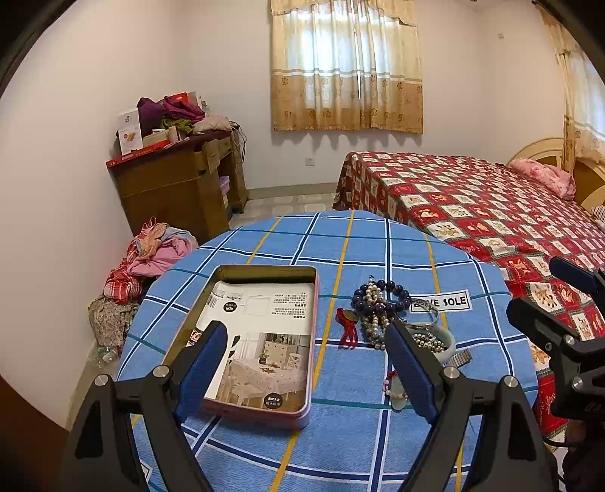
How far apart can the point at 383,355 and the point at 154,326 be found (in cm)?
30.7

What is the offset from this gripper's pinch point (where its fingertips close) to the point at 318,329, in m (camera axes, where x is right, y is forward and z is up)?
(0.017, 0.153, -0.051)

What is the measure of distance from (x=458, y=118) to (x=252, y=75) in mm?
2154

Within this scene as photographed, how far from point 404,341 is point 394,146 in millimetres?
2480

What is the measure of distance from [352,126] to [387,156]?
38.05 inches

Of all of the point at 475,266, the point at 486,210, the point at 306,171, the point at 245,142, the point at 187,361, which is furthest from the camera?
the point at 306,171

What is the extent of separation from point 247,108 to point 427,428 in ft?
7.763

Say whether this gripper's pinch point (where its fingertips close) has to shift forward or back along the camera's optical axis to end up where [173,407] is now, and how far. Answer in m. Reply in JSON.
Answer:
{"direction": "back", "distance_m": 0.075}

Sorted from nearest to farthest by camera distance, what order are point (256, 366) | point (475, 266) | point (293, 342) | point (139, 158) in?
point (256, 366) → point (293, 342) → point (475, 266) → point (139, 158)

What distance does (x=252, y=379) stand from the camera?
0.223m

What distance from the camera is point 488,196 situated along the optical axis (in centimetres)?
69.4

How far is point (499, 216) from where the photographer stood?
52.5 centimetres

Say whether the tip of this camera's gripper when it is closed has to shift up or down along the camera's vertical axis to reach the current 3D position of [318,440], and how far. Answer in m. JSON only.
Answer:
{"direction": "down", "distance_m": 0.128}

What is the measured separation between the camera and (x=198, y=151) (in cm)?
100.6

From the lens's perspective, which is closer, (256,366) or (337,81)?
(256,366)

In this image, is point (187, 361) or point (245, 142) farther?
point (245, 142)

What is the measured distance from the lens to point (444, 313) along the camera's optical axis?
0.273 meters

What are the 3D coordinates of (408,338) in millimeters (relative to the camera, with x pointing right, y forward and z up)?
(45, 90, -34)

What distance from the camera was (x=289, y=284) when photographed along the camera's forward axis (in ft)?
1.086

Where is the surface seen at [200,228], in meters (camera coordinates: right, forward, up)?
(-0.604, 1.235, 0.186)

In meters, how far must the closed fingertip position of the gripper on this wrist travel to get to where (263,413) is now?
0.097

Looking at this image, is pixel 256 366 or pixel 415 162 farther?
pixel 415 162

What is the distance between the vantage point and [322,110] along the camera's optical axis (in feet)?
5.920

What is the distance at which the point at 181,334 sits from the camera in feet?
0.744

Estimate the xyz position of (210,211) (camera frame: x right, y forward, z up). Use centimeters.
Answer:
(-55.7, 127.3, 29.1)

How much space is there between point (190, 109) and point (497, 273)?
5.822ft

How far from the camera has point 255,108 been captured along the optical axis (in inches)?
70.97
